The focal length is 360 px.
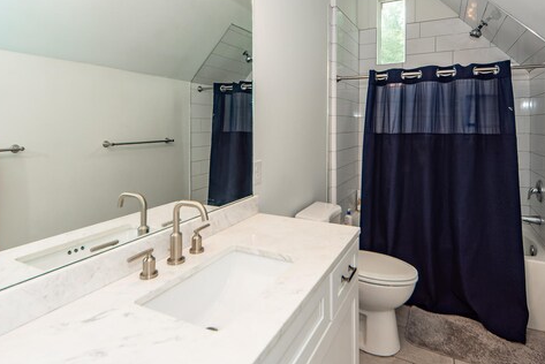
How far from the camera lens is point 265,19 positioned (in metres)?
1.83

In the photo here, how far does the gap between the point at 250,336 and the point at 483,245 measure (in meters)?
2.05

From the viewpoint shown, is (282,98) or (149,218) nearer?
(149,218)

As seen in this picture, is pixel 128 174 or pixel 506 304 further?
pixel 506 304

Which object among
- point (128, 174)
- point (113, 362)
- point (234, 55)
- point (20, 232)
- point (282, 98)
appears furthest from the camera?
point (282, 98)

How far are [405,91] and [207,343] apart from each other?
7.29 ft

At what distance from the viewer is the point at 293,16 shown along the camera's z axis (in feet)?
6.88

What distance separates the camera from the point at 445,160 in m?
2.33

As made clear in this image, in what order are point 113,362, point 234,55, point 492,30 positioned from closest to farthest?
1. point 113,362
2. point 234,55
3. point 492,30

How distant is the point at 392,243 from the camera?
8.23ft

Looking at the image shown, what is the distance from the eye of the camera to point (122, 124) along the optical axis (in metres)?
1.09

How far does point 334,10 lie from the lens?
8.71 feet

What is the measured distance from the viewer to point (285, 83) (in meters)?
2.03

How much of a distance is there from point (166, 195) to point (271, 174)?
0.75 meters

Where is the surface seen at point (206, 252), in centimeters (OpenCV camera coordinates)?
(-21, 23, 119)

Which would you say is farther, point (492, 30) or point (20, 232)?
point (492, 30)

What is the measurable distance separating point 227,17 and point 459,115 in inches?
61.8

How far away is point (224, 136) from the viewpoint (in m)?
1.53

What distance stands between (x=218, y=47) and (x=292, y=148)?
788 mm

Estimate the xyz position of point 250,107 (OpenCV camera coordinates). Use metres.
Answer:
(-0.09, -0.34, 1.69)

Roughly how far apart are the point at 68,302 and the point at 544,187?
269 centimetres

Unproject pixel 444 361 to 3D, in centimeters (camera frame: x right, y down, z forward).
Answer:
(95, 99, 189)

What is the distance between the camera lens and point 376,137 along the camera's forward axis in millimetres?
2535
